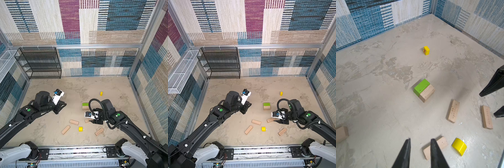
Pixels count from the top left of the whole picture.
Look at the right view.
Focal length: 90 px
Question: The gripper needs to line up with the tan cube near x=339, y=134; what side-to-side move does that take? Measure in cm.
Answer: The left/right displacement of the tan cube near x=339, y=134 relative to the tool tip is 22.0 centimetres left.

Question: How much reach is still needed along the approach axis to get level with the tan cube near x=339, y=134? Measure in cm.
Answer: In the gripper's forward direction, the gap from the tips to the tan cube near x=339, y=134 measures 11.1 centimetres.

